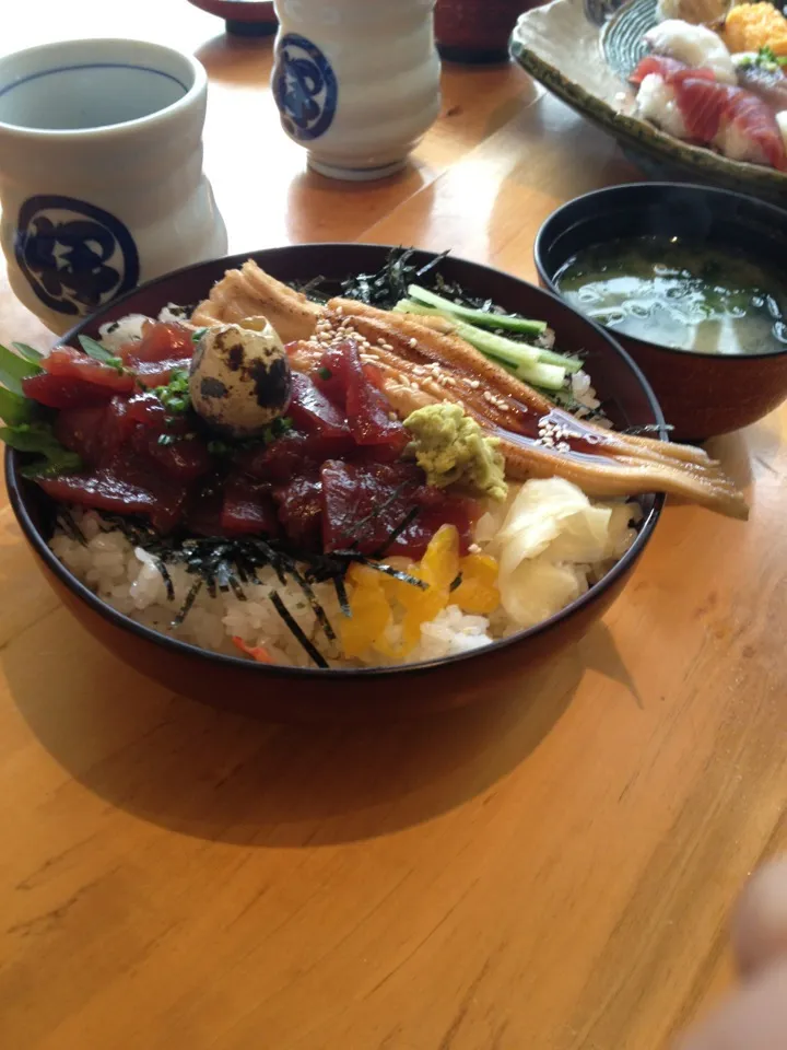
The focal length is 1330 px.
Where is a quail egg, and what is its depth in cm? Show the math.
Location: (241, 378)
Edges: (236, 436), (244, 323)
Span in pixels = √((244 − 236)² + (436 − 323)²) = 113 px
True span ≈ 2.8 cm
Distance = focal length × true span / span in pixels = 1330 × 2.8 / 113 = 33.0 cm
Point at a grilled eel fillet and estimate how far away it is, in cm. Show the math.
Location: (471, 387)
Edges: (218, 282), (747, 514)
Span in pixels = √((747 − 218)² + (514 − 282)²) = 578 px
True span ≈ 16.1 cm
Distance = focal length × true span / span in pixels = 1330 × 16.1 / 578 = 37.0 cm
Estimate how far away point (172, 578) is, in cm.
32.9
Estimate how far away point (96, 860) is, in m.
0.315
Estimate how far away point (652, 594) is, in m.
0.381
